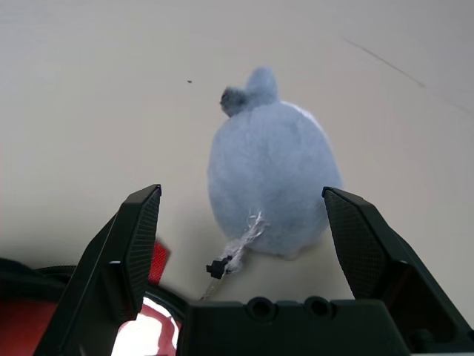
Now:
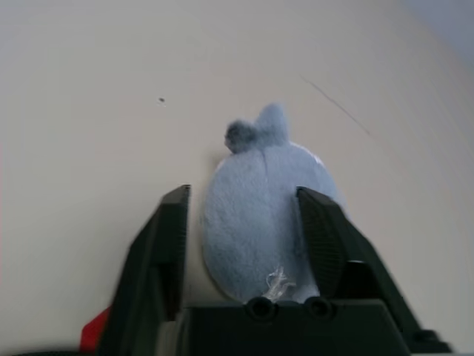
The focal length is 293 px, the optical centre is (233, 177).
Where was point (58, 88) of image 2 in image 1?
[108, 82]
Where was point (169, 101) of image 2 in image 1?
[197, 83]
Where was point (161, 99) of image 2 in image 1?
[188, 81]
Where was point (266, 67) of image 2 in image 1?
[295, 34]
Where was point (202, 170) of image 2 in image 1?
hidden
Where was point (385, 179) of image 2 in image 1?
[438, 136]
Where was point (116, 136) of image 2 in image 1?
[150, 115]
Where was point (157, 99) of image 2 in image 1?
[185, 80]
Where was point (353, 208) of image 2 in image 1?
[389, 167]
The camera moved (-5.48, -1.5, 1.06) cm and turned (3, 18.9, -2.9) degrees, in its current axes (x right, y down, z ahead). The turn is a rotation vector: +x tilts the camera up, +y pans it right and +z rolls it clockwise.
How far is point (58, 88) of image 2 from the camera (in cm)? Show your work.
In image 1: (108, 82)
Lens distortion: small
Corrected for the turn = (108, 82) rotated by (-3, -18.9, 2.9) degrees = (-20, 69)
Parallax in x = -20 - 58 = -78 px
Pixels from centre = -20 - 233 = -253 px
Depth = (focal length · move right - pixels from centre · move ahead) / parallax = (293 · (-5.48) - (-253) · 1.06) / (-78) = (-1605.64 - (-268.18)) / (-78) = -1337.46 / (-78) = 17.1 cm
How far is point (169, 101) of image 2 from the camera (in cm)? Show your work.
In image 1: (197, 83)
Lens distortion: small
Corrected for the turn = (197, 83) rotated by (-3, -18.9, 2.9) degrees = (97, 87)
Parallax in x = 97 - 169 = -72 px
Pixels from centre = 97 - 233 = -136 px
Depth = (focal length · move right - pixels from centre · move ahead) / parallax = (293 · (-5.48) - (-136) · 1.06) / (-72) = (-1605.64 - (-144.16)) / (-72) = -1461.48 / (-72) = 20.3 cm
